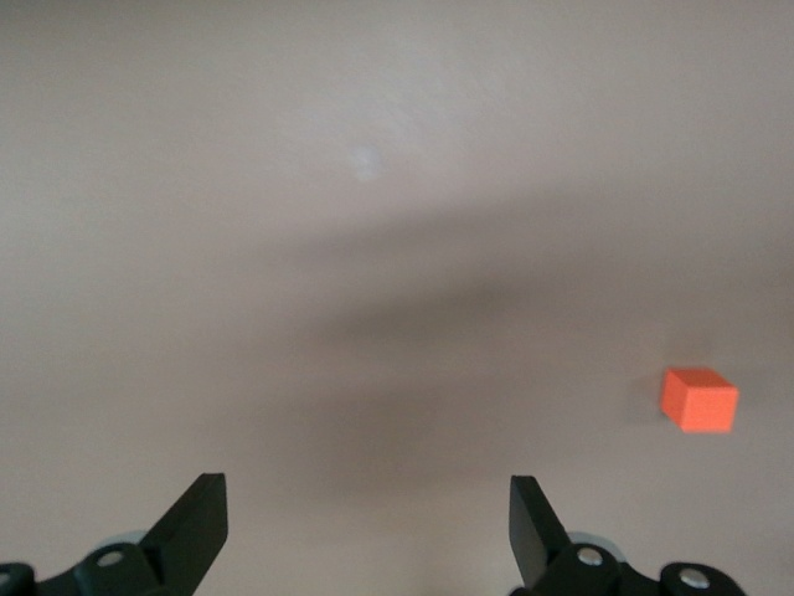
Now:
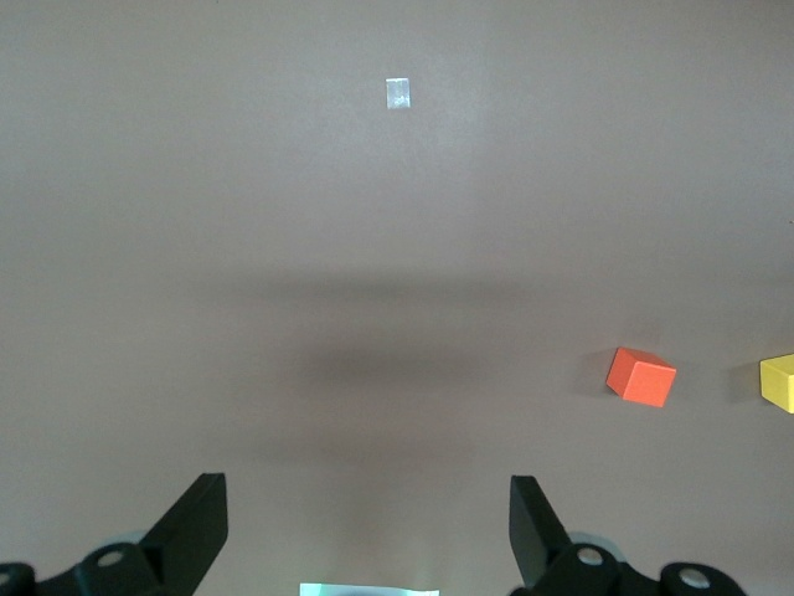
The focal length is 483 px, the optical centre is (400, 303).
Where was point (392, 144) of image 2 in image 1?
[372, 212]
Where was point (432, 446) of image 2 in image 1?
[485, 500]
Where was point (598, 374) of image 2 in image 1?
[650, 398]
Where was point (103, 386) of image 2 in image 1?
[152, 498]
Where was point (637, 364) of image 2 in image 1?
[691, 385]
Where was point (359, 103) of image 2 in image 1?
[327, 178]
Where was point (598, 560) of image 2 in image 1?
on the gripper
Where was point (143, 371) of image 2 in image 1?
[185, 479]
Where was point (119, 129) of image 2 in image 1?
[100, 260]
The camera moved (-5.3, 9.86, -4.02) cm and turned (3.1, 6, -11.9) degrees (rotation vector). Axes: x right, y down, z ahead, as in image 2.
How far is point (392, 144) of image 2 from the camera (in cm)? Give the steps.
In image 1: (372, 212)
Lens distortion: small
Without the rotation = (372, 212) rotated by (-3.1, -6, 11.9) degrees = (338, 229)
Shift in y = 229 - 144 = 85 px
Pixels from centre = 229 - 303 = -74 px
Depth = (focal length * move down - pixels from centre * move ahead) / shift = (483 * 9.86 - (-74) * (-4.02)) / 85 = (4762.38 - 297.48) / 85 = 4464.9 / 85 = 52.5 cm
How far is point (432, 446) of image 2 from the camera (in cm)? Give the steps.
In image 1: (485, 500)
Lens distortion: small
Without the rotation = (485, 500) rotated by (-3.1, -6, 11.9) degrees = (390, 538)
Shift in y = 538 - 446 = 92 px
Pixels from centre = 538 - 303 = 235 px
Depth = (focal length * move down - pixels from centre * move ahead) / shift = (483 * 9.86 - 235 * (-4.02)) / 92 = (4762.38 - (-944.7)) / 92 = 5707.08 / 92 = 62.0 cm
